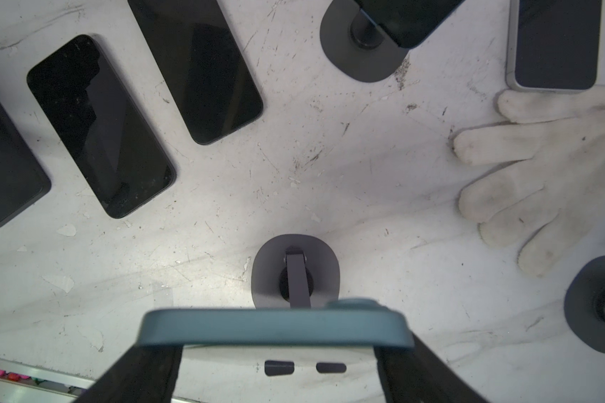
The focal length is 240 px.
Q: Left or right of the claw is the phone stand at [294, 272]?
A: right
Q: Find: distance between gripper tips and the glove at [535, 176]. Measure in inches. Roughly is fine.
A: 11
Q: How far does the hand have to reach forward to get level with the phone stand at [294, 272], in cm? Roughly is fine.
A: 8
